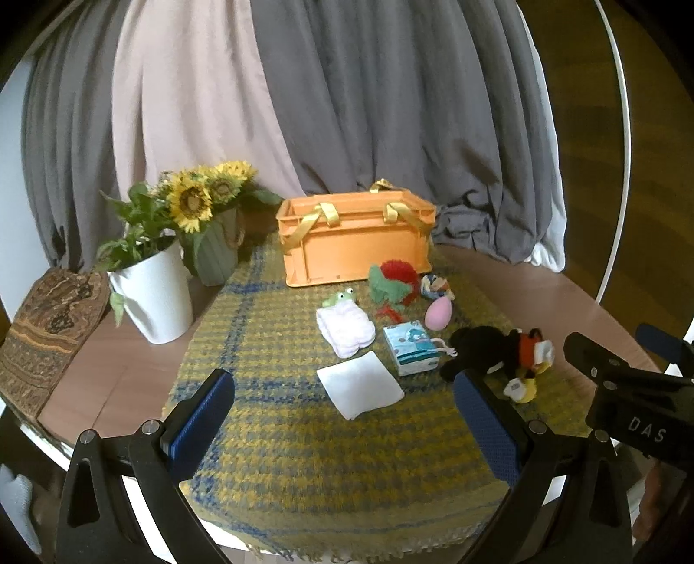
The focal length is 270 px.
From this vantage point, how far off is the spot at pixel (x=177, y=156)? (Unit: inches) Return JSON.
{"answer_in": 19.5}
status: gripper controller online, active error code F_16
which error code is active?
The active error code is F_16.
Would you say the yellow-blue woven mat at (x=282, y=425) is behind the patterned ball at (x=435, y=287), depth-wise, from the camera's view? Return JSON.
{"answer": false}
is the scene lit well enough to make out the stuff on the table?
Yes, the light is good enough to make out the items on the table clearly.
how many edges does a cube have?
12 edges
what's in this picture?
A table partly covered by a woven plaid cloth holds an orange crate with gold ribbons, some plush toys, white cloths and potted flowers, with curtains behind and dark gripper fingers in front.
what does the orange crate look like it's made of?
It looks like it's made of plastic.
depth check: the orange crate at (x=355, y=242) beyond the red-green plush at (x=392, y=284)? Return JSON.
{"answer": true}
